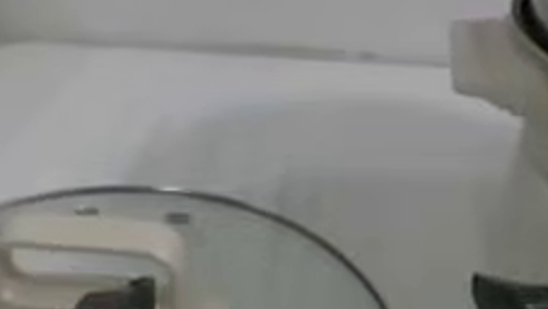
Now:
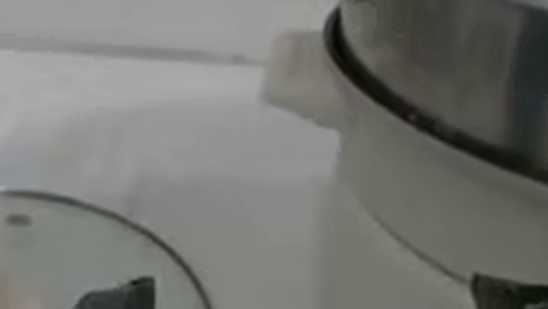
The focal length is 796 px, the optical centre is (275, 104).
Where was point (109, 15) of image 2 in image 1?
[239, 13]
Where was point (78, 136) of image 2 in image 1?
[221, 134]
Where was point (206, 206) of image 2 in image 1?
[362, 204]
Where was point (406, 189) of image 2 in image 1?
out of view
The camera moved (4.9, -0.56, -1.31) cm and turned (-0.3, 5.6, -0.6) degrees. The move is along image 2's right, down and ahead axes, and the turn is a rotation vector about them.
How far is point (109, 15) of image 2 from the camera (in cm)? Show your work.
In image 1: (239, 13)
Lens distortion: small
With the camera's turn undone = (239, 13) rotated by (0.3, -5.6, 0.6) degrees = (161, 7)
Parallax in x = 161 − 109 = 52 px
Pixels from centre = 161 − 275 = -114 px
Depth = (focal length × move right − pixels from centre × move ahead) ÷ parallax = (796 × 4.9 − (-114) × (-1.31)) ÷ 52 = (3900.4 − 149.34) ÷ 52 = 3751.06 ÷ 52 = 72.1 cm
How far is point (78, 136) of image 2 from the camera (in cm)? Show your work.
In image 1: (221, 134)
Lens distortion: small
With the camera's turn undone = (221, 134) rotated by (0.3, -5.6, 0.6) degrees = (142, 129)
Parallax in x = 142 − 78 = 64 px
Pixels from centre = 142 − 275 = -133 px
Depth = (focal length × move right − pixels from centre × move ahead) ÷ parallax = (796 × 4.9 − (-133) × (-1.31)) ÷ 64 = (3900.4 − 174.23) ÷ 64 = 3726.17 ÷ 64 = 58.2 cm
